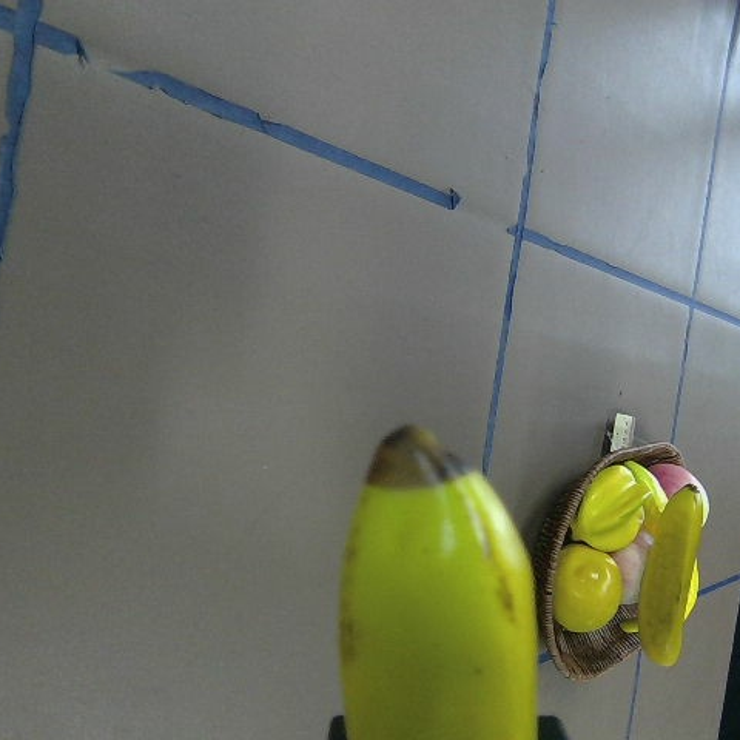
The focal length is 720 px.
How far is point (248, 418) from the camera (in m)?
0.42
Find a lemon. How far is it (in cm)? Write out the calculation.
Location: (588, 585)
Opposite edges: (588, 546), (588, 631)
Size in pixels = 631 - 546 = 85 px
Physical size ≈ 7.3 cm
Depth = focal length * physical size / size in pixels = 720 * 7.3 / 85 = 61.8 cm
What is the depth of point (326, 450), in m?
0.47
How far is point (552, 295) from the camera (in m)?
0.65
